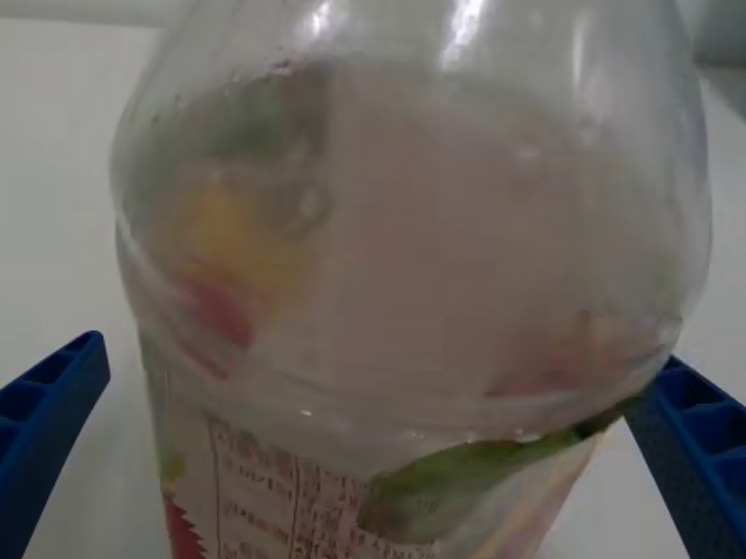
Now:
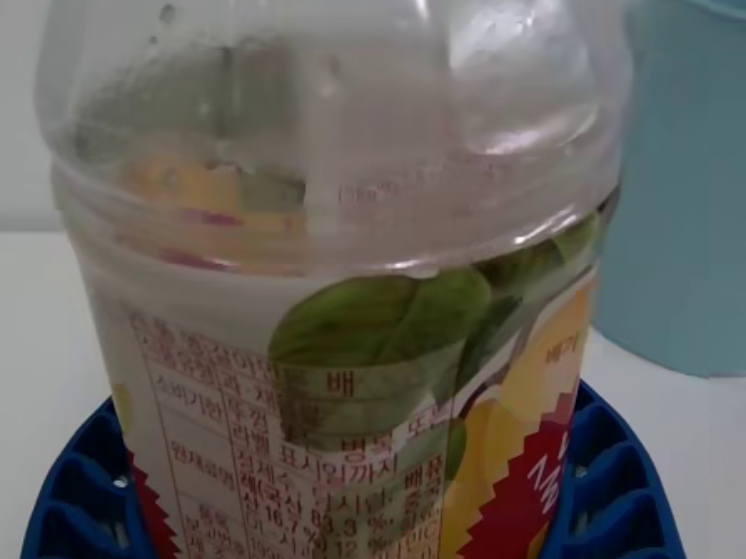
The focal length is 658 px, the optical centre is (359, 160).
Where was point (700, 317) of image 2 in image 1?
out of view
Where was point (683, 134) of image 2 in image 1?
out of view
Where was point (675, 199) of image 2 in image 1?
out of view
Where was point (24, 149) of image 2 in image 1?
out of view
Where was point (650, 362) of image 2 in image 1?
out of view
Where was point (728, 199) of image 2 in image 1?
out of view
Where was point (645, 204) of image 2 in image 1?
out of view
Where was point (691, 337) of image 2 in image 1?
out of view
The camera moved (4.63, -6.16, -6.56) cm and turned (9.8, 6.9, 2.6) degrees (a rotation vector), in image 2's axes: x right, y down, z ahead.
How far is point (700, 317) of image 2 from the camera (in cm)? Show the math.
Match in image 1: out of view, so can't triangulate
Estimated depth ~ 40.4 cm
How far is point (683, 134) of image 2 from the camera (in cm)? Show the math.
Match in image 1: out of view, so can't triangulate
Estimated depth ~ 37.2 cm
